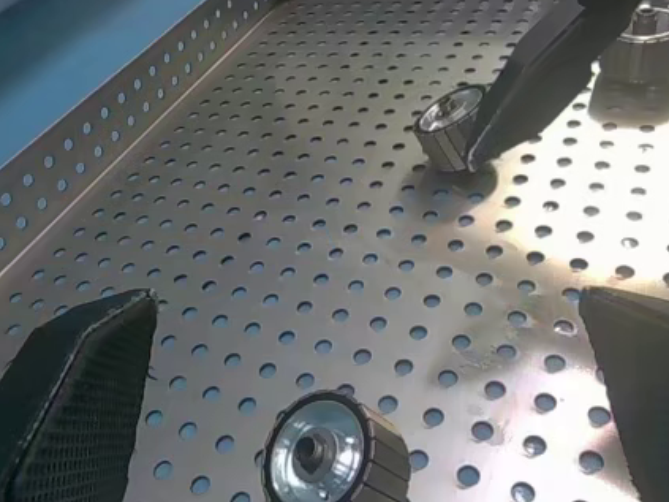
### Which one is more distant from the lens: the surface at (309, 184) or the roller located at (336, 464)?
surface at (309, 184)

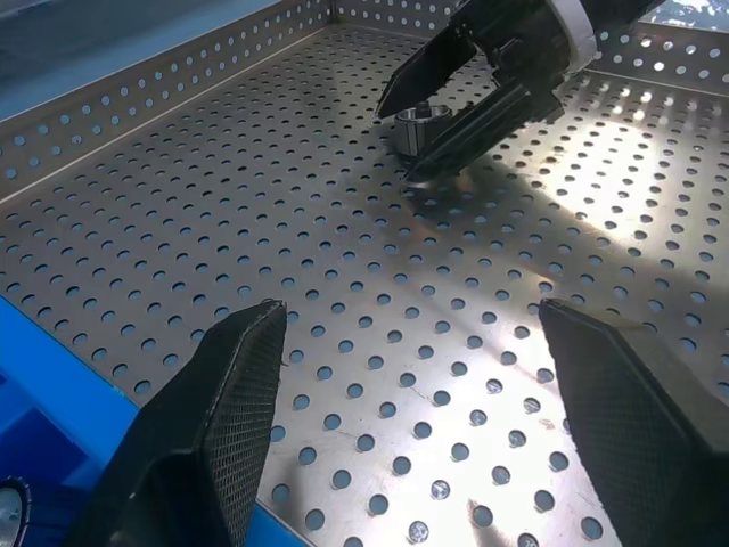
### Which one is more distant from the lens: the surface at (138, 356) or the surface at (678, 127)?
surface at (678, 127)

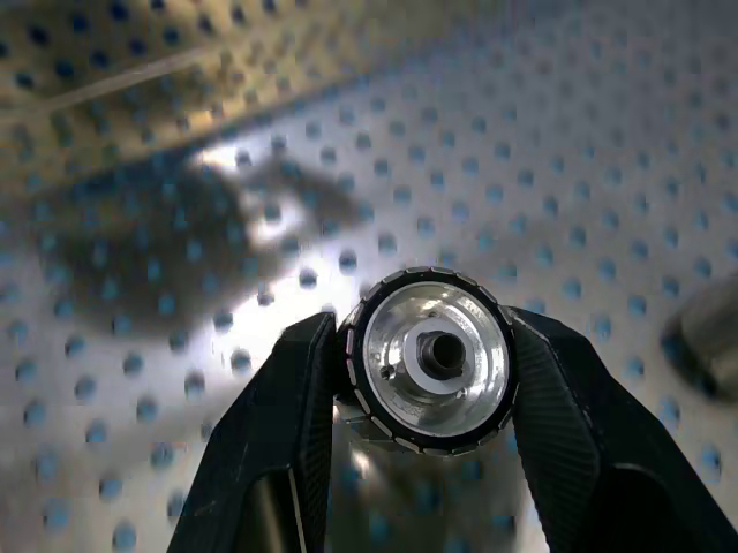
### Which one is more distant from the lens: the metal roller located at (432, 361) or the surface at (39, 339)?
surface at (39, 339)

